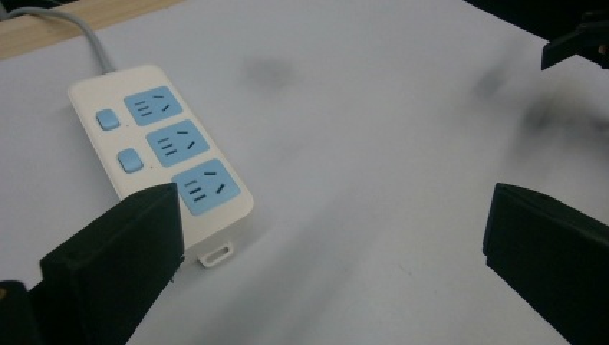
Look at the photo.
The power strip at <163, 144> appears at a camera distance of 217 millimeters.
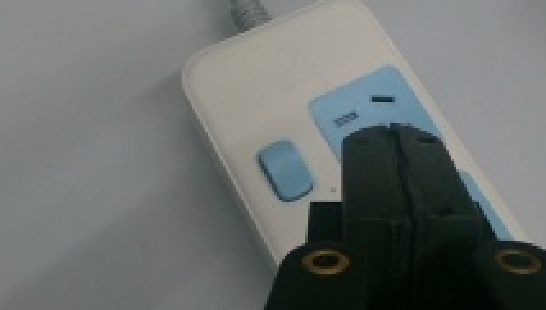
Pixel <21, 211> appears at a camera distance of 194 millimeters.
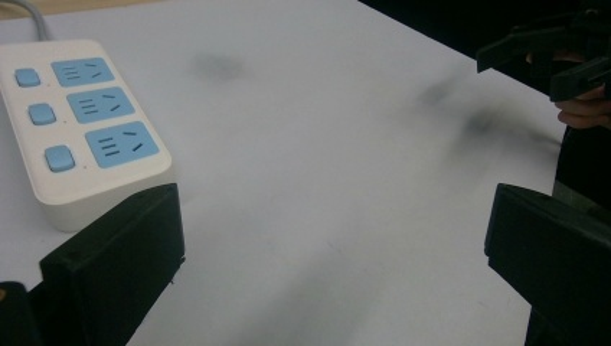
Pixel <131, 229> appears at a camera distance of 65 millimeters.
